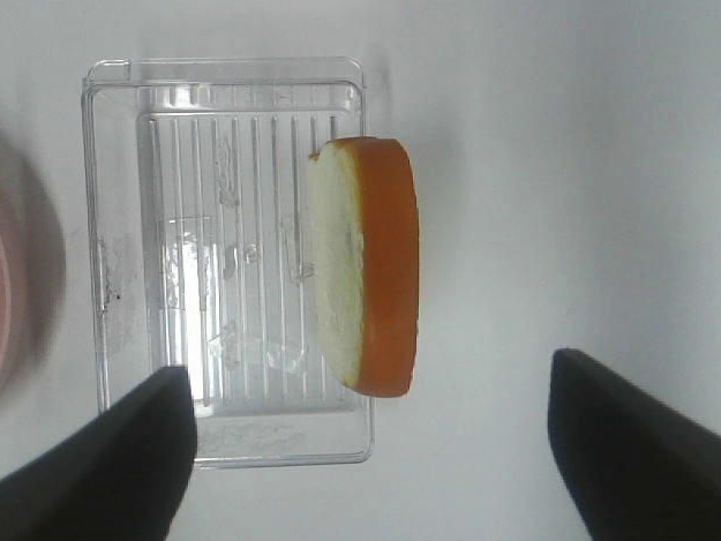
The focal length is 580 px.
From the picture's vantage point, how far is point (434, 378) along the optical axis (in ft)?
1.102

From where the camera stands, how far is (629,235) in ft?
1.080

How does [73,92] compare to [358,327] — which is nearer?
[358,327]

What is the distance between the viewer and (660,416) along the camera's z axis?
0.091m

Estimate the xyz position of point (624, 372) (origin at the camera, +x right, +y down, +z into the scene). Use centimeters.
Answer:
(15.2, 5.8, 33.7)

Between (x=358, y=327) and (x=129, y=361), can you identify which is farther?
(x=129, y=361)

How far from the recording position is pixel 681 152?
1.066ft

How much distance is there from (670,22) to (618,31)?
0.097 feet

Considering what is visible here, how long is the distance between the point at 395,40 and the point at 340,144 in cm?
12.7

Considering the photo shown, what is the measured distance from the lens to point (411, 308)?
0.195 meters

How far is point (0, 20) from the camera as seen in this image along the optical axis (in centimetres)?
31.1

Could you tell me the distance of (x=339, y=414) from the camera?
0.338m

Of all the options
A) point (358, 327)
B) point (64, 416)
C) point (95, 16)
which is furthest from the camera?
point (64, 416)

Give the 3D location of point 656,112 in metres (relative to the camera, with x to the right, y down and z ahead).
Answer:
(0.166, -0.089, 0.323)

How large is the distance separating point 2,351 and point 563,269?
0.300 metres

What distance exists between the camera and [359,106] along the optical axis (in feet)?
1.045

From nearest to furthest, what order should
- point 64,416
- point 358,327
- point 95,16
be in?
point 358,327, point 95,16, point 64,416

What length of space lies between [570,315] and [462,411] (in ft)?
0.273

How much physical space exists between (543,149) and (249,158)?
166 millimetres

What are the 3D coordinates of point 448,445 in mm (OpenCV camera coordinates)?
(51, 101, 340)

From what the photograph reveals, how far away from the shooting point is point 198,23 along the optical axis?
12.33 inches

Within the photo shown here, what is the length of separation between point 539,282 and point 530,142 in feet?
0.261
